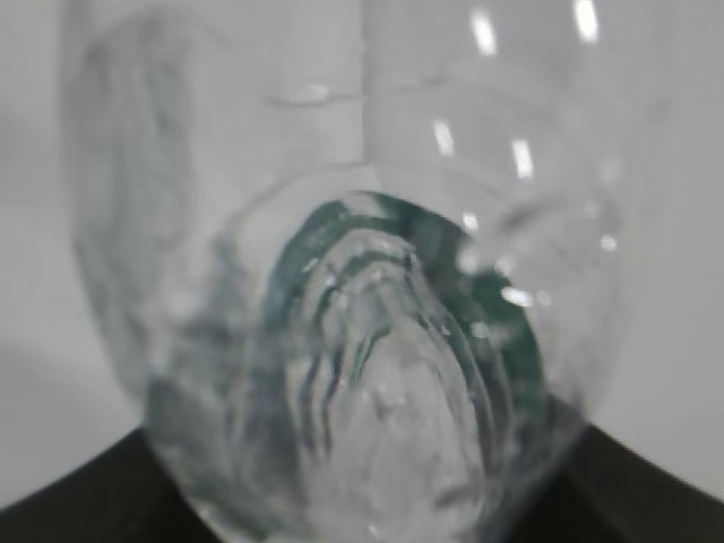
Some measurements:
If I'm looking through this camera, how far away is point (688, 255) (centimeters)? about 31.6 centimeters
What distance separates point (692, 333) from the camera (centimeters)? about 31.7 centimeters
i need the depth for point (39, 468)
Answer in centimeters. about 22.4 centimeters
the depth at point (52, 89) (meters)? about 0.272 meters
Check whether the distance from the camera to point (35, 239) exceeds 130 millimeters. yes
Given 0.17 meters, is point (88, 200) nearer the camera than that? no
